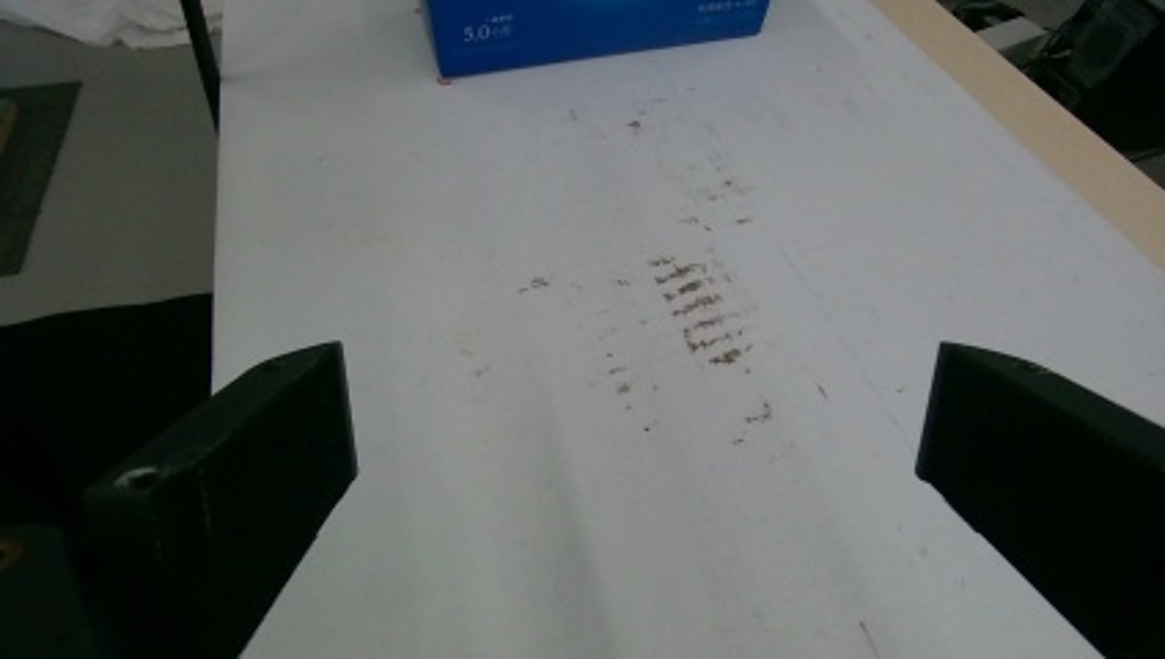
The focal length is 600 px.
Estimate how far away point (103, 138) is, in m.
1.304
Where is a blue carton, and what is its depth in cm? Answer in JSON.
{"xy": [490, 34], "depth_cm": 39.2}
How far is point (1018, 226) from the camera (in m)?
0.348
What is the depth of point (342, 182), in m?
0.352
